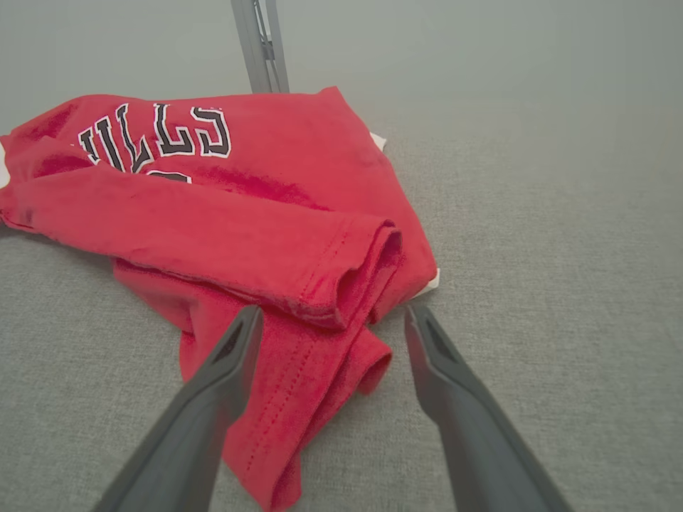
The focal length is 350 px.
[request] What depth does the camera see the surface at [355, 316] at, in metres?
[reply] The camera is 0.121 metres from the surface at [355, 316].
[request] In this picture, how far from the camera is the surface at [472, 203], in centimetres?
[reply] Looks like 21.6 centimetres.
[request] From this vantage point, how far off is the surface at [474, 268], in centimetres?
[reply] Estimated at 17.7 centimetres.
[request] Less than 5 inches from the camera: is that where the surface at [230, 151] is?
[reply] no
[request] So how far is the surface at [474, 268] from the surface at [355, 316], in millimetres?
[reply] 85 millimetres
